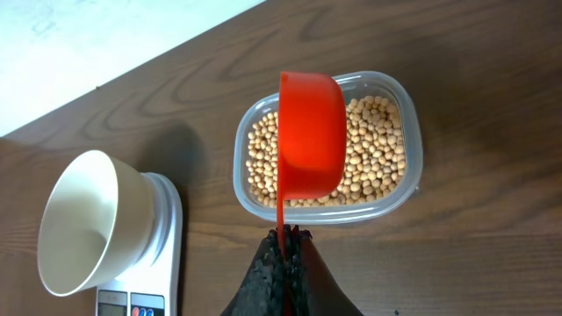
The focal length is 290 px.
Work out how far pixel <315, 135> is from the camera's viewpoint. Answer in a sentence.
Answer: Pixel <315, 135> is at a depth of 0.095 metres.
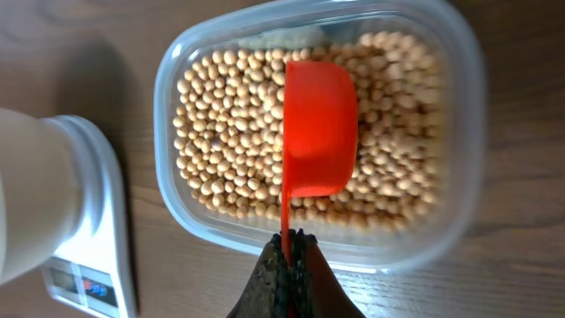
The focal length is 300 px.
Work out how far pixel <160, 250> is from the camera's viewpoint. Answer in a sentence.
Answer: Pixel <160, 250> is at a depth of 0.288 metres.
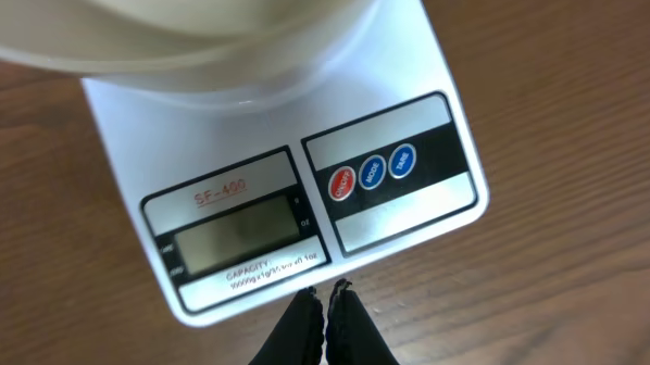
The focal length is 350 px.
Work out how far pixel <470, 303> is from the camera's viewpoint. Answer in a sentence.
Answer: Pixel <470, 303> is at a depth of 0.172 metres.
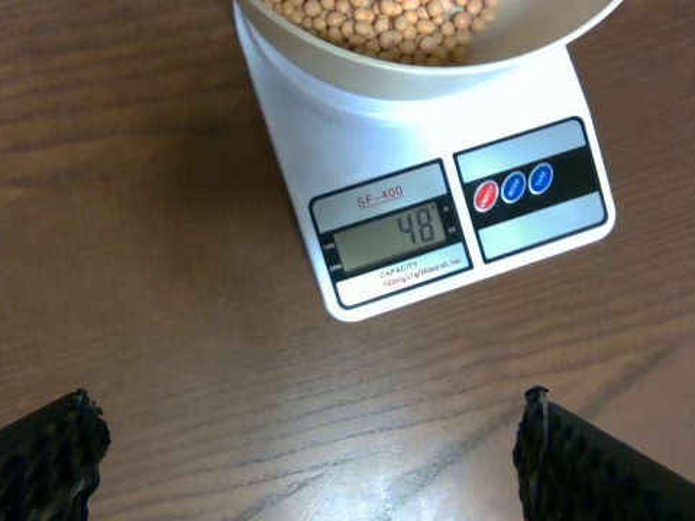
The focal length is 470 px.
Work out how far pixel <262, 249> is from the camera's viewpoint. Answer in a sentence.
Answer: Pixel <262, 249> is at a depth of 0.235 metres.
